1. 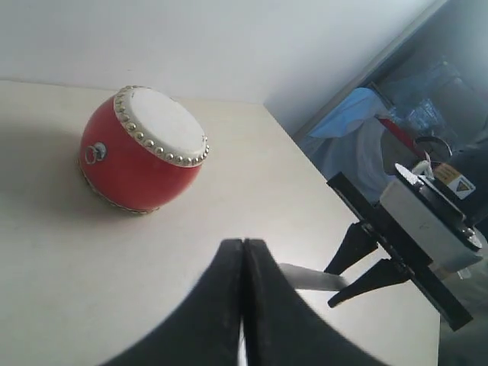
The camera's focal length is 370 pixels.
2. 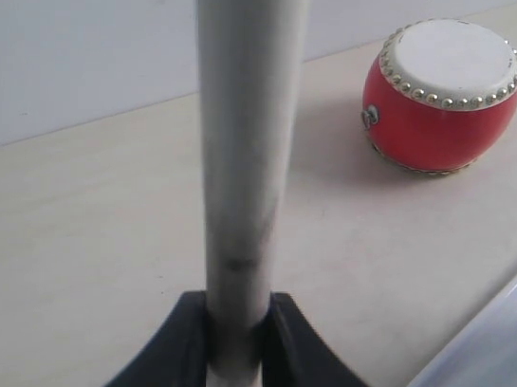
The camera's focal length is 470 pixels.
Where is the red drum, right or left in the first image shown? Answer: left
